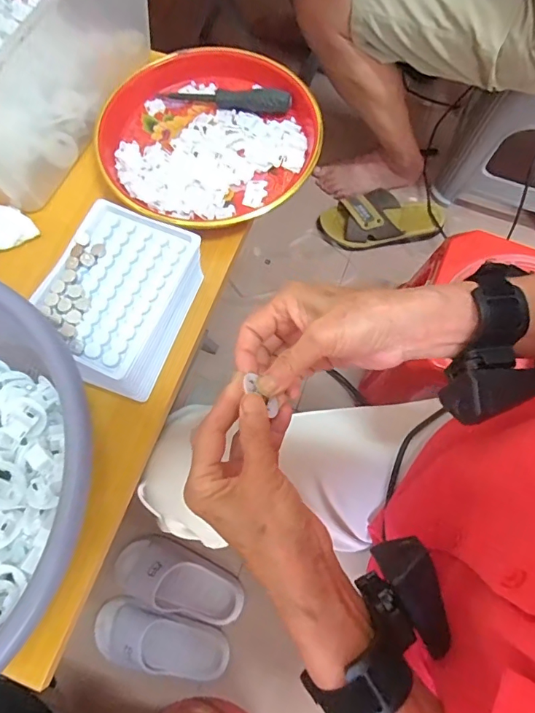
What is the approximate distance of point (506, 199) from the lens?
984 mm

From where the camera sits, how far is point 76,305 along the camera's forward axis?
0.348m

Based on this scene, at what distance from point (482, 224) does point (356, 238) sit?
0.302 m

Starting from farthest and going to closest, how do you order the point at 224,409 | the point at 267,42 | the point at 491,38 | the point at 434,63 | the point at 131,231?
the point at 267,42, the point at 434,63, the point at 491,38, the point at 131,231, the point at 224,409

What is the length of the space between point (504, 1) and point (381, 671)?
81.8cm

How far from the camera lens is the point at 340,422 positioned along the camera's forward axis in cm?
42.2

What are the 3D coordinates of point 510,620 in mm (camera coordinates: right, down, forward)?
(112, 121, 211)

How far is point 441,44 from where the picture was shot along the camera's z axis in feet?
2.271

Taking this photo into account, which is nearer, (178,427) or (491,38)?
(178,427)

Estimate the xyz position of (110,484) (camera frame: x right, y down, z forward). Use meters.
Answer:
(-0.135, 0.110, 0.395)

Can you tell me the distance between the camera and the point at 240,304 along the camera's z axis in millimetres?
973

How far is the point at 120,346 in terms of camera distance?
34.2cm

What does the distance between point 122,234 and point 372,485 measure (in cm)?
30.1

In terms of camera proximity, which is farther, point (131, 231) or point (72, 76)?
point (72, 76)

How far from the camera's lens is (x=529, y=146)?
860 millimetres

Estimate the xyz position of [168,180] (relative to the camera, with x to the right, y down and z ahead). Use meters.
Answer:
(-0.098, -0.175, 0.456)

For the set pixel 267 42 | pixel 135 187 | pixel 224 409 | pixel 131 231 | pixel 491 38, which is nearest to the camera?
pixel 224 409

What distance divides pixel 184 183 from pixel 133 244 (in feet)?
0.402

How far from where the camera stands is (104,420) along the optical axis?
1.320ft

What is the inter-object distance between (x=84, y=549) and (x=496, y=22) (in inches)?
32.87

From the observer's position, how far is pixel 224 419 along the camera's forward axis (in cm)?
28.6

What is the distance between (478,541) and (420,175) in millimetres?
930

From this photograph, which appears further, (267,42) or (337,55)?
(267,42)
